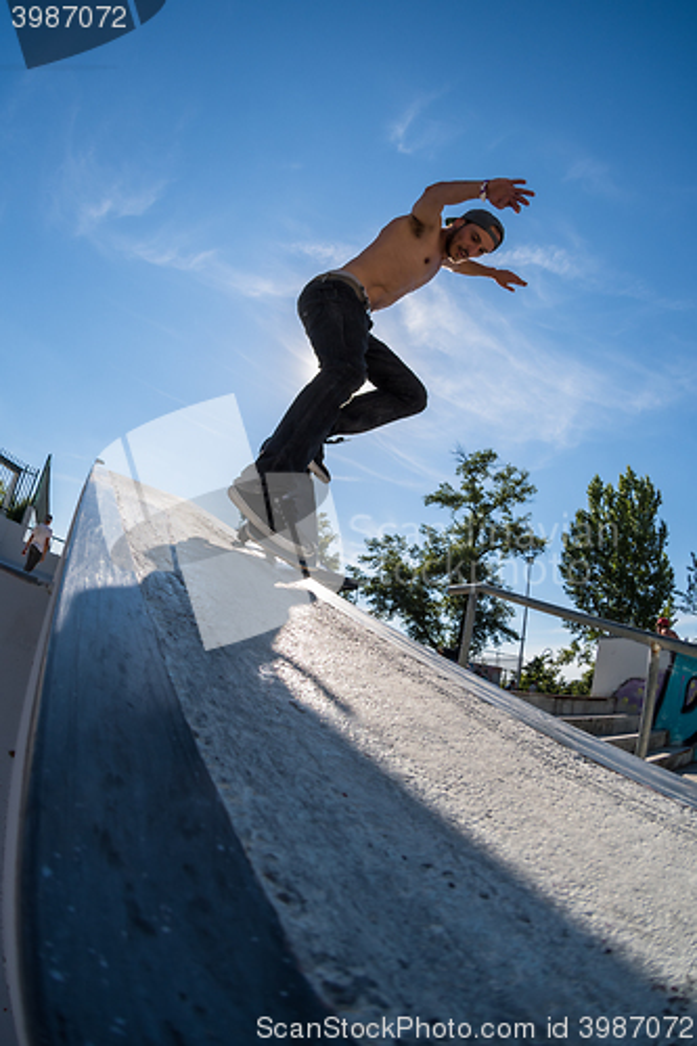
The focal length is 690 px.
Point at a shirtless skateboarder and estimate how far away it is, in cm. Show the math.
Position in the image: (363, 350)
Edge pixels: (250, 521), (476, 183)
Size in the image = √((476 − 250)² + (521 − 183)²) = 407 px
Physical size ≈ 170.8 cm
Distance from the camera = focal length × physical size / size in the image = 690 × 170.8 / 407 = 289.6 cm
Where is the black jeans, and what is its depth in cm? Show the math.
Position in the image: (340, 379)
Edge pixels: (302, 471), (361, 302)
Size in the image = √((361 − 302)² + (471 − 302)²) = 179 px
Physical size ≈ 73.6 cm
Distance from the camera = focal length × physical size / size in the image = 690 × 73.6 / 179 = 283.7 cm
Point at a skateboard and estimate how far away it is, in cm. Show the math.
Position in the image: (296, 559)
Edge pixels: (237, 530), (354, 590)
Size in the image = √((354 − 237)² + (590 − 530)²) = 131 px
Physical size ≈ 56.3 cm
Distance from the camera = focal length × physical size / size in the image = 690 × 56.3 / 131 = 296.5 cm
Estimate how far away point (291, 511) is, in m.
2.773
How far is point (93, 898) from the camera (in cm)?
92.8
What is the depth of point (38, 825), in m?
0.963
